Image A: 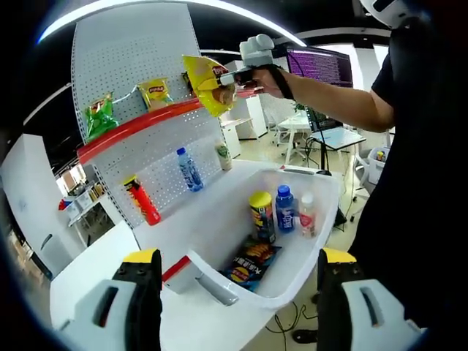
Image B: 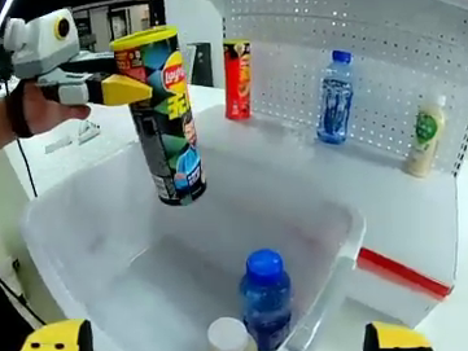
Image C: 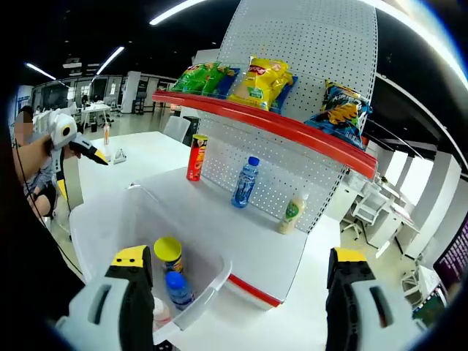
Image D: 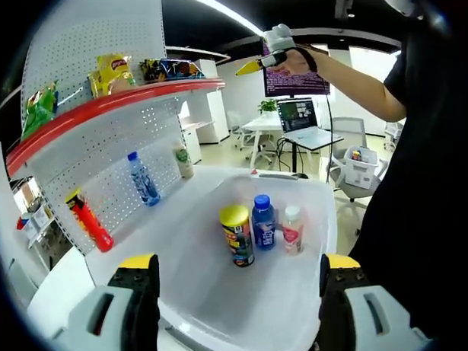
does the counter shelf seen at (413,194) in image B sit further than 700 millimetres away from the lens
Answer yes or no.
No.
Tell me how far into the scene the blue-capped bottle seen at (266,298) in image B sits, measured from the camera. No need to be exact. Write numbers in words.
Two hundred seventy-five millimetres.
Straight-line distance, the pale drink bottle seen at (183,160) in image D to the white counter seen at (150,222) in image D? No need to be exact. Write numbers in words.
Three hundred two millimetres.
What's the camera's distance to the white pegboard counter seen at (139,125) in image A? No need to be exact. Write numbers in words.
Three hundred seven millimetres.
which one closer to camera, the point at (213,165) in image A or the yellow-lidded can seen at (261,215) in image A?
The yellow-lidded can seen at (261,215) in image A.
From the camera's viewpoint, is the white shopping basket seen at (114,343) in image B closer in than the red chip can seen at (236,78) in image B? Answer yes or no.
Yes.
